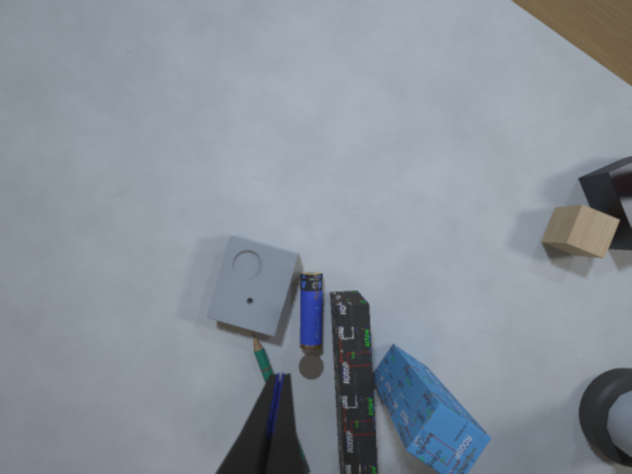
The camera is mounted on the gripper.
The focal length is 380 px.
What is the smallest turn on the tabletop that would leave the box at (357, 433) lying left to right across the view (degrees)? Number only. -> 87
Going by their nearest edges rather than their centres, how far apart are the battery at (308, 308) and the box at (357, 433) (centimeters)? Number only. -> 0.7
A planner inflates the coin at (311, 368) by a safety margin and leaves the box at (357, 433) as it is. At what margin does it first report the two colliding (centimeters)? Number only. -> 1.0
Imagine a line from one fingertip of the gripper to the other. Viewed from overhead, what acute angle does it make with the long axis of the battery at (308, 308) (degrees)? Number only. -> 89
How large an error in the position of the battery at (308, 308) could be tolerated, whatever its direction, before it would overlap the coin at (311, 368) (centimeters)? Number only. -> 1.0
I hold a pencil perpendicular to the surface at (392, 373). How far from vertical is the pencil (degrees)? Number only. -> 90
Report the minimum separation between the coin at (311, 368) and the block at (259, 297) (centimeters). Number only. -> 3.7
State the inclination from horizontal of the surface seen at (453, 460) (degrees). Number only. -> 0
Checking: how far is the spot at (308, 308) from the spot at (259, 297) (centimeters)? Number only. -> 4.6
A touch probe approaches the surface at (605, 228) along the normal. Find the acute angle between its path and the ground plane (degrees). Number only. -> 90
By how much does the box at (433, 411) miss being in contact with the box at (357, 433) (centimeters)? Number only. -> 0.9
